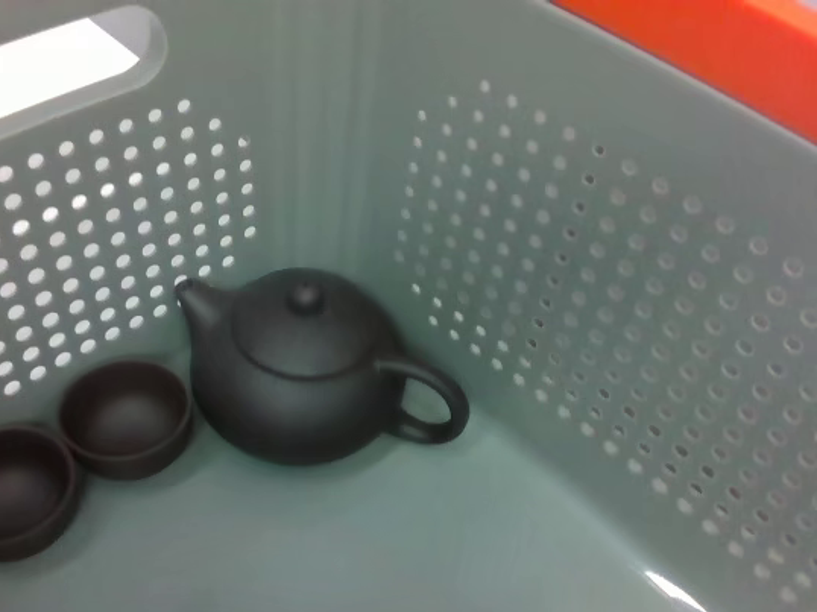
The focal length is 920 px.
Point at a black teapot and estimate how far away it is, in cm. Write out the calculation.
Pixel: (309, 383)
Endpoints: (191, 382), (404, 347)
Apparent size = √((404 − 191)² + (382 − 347)²) = 216 px
True size ≈ 8.2 cm
Distance from the camera = focal length × true size / apparent size = 920 × 8.2 / 216 = 34.9 cm
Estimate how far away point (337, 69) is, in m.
0.30
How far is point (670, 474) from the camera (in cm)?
30.3
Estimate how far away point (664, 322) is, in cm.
27.0
